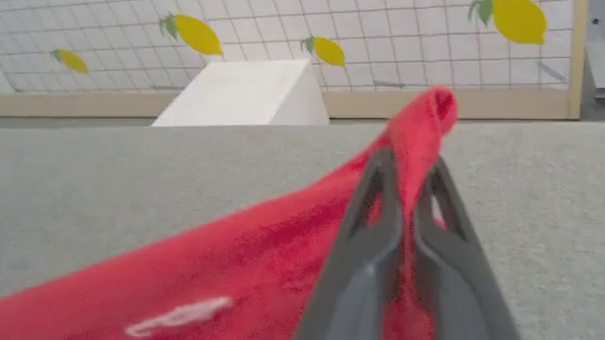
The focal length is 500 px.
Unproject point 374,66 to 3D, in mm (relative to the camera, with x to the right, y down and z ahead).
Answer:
(132, -190, 897)

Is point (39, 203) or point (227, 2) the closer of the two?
point (39, 203)

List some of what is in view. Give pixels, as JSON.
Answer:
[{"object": "red garment", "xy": [143, 339]}]

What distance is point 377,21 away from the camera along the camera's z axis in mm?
830

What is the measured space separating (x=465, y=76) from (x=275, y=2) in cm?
36.1

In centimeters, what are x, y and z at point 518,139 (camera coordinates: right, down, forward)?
(14.3, -1.9, 31.5)

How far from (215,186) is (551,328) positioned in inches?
8.97

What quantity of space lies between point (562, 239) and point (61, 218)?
32.0cm

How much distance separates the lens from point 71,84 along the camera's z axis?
4.036 feet

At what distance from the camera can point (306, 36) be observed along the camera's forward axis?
904mm

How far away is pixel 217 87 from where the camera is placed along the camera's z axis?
94.9cm

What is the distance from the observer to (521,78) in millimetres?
805

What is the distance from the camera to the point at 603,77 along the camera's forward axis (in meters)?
0.768

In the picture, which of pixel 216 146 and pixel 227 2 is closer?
pixel 216 146

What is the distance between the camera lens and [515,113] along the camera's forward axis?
33.74 inches

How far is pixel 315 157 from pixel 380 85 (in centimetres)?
60.1

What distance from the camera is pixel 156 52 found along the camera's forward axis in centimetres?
106.5
